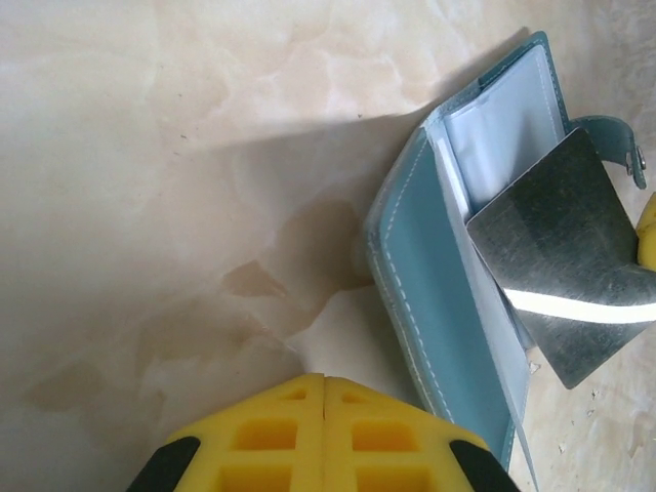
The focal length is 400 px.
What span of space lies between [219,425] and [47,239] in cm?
4.1

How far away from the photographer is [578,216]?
137 mm

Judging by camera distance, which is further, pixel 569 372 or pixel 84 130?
pixel 569 372

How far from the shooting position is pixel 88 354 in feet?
0.219

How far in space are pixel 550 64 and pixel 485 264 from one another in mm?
97

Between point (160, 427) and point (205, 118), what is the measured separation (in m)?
0.059

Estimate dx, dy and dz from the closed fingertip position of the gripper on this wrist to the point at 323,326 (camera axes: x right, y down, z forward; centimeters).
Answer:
(0.0, -1.6, 0.4)

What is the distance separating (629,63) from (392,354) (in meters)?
0.273

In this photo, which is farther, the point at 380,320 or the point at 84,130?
the point at 380,320

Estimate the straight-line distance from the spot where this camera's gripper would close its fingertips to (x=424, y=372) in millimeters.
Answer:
25

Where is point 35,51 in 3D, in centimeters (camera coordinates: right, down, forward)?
(-4.4, -3.1, 6.2)

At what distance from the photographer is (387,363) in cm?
11.3

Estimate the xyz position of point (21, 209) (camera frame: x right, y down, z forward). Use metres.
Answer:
(-0.046, -0.006, 0.061)

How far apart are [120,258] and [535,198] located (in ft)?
0.401

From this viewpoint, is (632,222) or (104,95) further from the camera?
(632,222)

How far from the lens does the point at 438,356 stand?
0.329 ft

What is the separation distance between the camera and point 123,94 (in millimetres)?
70

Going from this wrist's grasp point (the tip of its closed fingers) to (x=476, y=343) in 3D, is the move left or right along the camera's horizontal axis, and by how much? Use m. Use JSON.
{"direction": "right", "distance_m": 0.045}

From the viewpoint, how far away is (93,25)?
2.63 inches

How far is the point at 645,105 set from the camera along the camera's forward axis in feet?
0.920

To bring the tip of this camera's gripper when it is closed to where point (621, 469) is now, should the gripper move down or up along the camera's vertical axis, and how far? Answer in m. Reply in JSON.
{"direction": "down", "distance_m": 0.104}

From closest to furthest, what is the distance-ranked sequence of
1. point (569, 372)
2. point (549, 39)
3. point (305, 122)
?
point (305, 122)
point (569, 372)
point (549, 39)

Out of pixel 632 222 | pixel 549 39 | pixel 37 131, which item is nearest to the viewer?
pixel 37 131

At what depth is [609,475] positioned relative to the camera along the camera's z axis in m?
0.236

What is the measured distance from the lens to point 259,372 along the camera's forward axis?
0.287 feet

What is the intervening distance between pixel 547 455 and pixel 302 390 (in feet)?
0.523

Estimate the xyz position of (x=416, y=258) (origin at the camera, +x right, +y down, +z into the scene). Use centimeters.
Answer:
(2.2, 0.2, 9.5)
